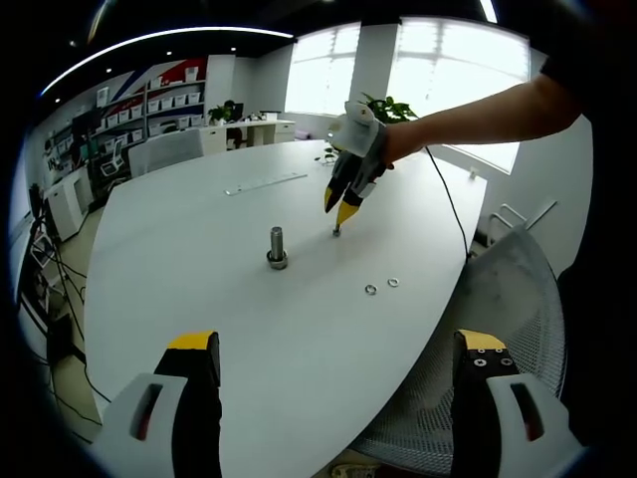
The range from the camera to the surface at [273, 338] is 229 mm.
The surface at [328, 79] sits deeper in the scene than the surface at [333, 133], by 2509 mm.
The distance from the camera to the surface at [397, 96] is 2257 mm.
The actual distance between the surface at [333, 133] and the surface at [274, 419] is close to 350 mm.
